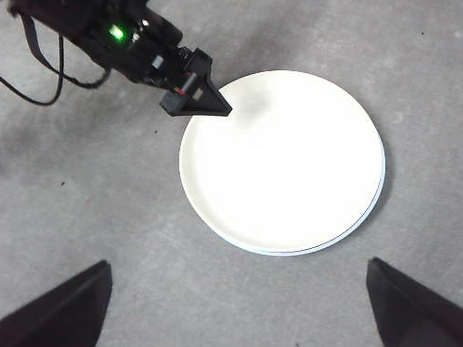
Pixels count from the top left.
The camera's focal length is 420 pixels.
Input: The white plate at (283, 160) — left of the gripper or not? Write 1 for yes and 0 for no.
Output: 0
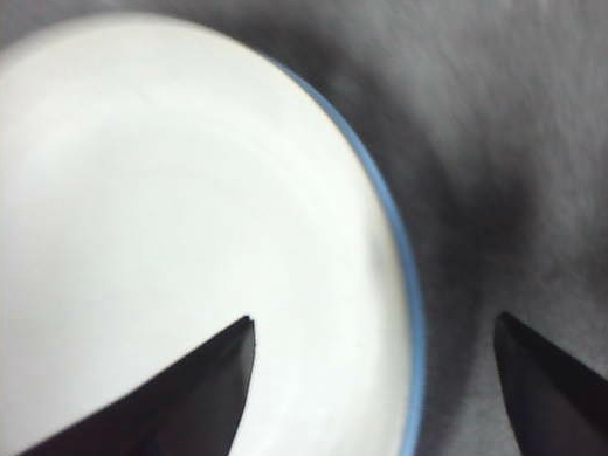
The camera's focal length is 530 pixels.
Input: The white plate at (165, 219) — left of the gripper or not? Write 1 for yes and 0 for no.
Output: 1
